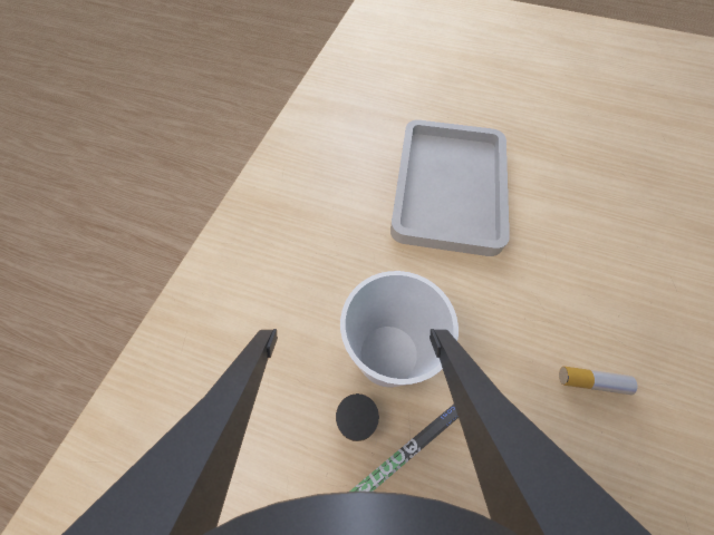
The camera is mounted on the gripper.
Prompt: Report the depth value at the spot at [403, 214]. In cm, please.
Response: 34.7

Prompt: Report the depth value at the pencil at pixel [407, 451]. In cm, please.
Response: 24.7

Prompt: Report the depth value at the cup at pixel [395, 327]. In cm, please.
Response: 29.2

Prompt: Report the depth value at the spot at [380, 167]. In cm, please.
Response: 37.9

Prompt: Report the depth value at the cap at pixel [357, 417]. In cm, please.
Response: 24.4

Prompt: Report the depth value at the tray at pixel [452, 188]. In cm, please.
Response: 36.2

Prompt: Can you tell how much farther the camera is from the spot at [5, 148] than from the spot at [555, 227] in cm?
Response: 96.5

